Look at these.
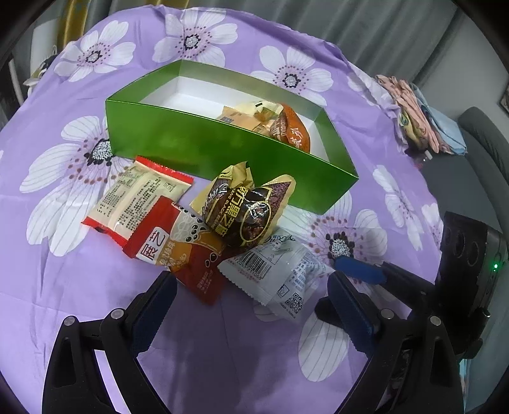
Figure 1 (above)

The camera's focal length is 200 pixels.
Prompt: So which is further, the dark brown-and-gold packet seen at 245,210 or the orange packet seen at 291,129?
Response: the orange packet

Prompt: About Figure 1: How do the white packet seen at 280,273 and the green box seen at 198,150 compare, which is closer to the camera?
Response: the white packet

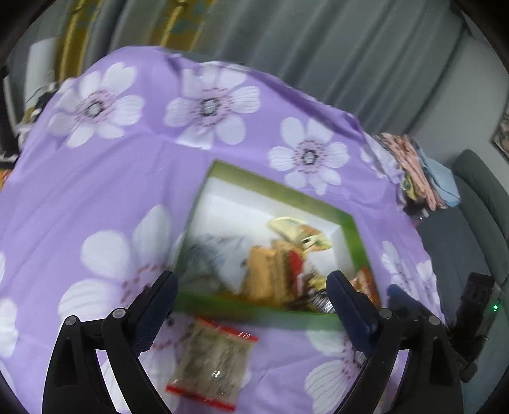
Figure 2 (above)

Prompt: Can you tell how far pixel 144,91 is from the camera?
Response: ~32.7 cm

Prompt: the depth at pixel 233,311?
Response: ~15.7 cm

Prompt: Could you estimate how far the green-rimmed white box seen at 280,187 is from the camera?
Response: ~30.0 cm

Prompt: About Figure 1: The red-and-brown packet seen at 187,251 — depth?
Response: ~13.5 cm

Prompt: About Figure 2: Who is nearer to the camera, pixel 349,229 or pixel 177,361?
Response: pixel 177,361

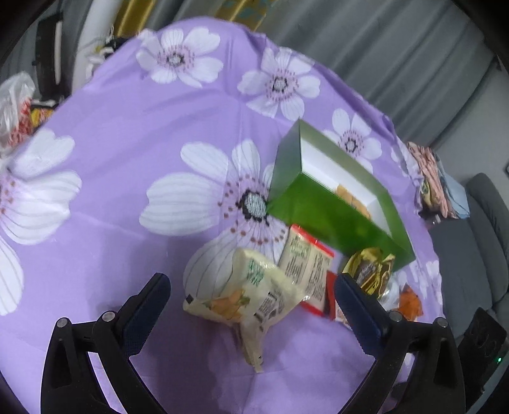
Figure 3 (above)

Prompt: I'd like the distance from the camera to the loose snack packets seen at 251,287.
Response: ~13.1 cm

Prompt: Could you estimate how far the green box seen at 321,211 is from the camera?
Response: ~21.1 cm

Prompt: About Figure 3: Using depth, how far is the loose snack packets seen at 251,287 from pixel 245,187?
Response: ~13.4 cm

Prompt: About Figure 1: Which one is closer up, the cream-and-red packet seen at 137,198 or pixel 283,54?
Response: the cream-and-red packet seen at 137,198

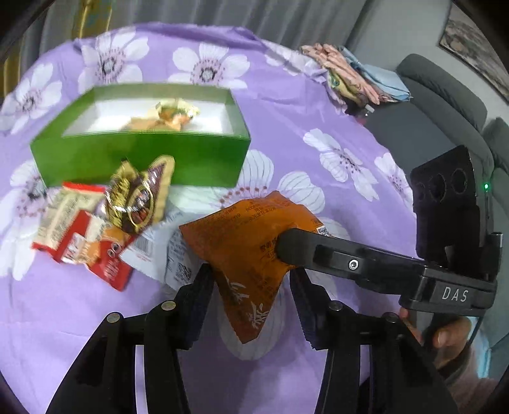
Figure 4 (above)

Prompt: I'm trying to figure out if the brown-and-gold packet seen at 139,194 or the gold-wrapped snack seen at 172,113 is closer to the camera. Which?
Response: the brown-and-gold packet

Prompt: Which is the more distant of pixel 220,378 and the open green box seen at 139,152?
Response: the open green box seen at 139,152

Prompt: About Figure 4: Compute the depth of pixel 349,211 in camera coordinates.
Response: ~28.0 cm

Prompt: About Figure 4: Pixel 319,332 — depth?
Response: ~6.3 cm

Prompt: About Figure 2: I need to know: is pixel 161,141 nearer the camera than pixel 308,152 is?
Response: yes

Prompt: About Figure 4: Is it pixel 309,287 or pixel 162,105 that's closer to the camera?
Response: pixel 309,287

